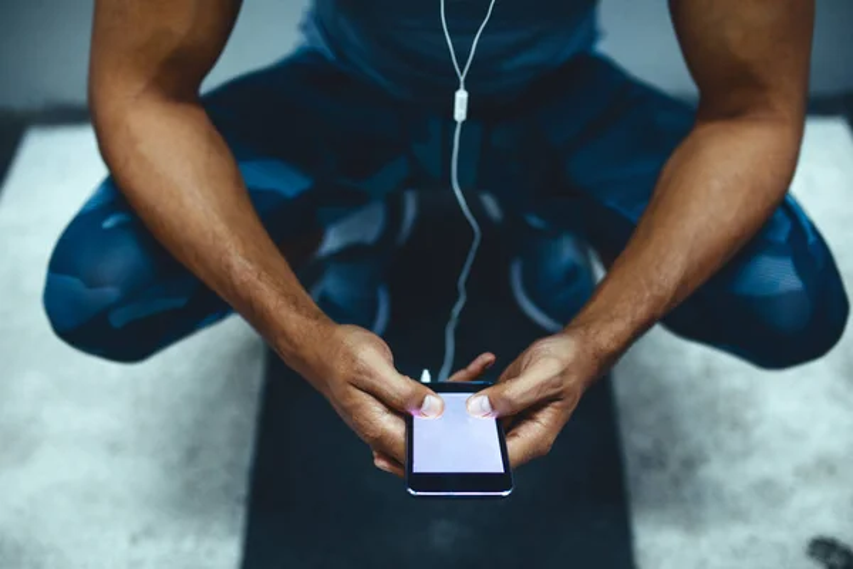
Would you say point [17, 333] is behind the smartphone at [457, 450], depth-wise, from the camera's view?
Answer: yes
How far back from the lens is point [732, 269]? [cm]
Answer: 112.4 centimeters
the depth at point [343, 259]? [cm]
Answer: 135.4 centimeters
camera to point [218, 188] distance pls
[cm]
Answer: 108.9 centimeters
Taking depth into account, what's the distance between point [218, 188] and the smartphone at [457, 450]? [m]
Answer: 0.290 meters
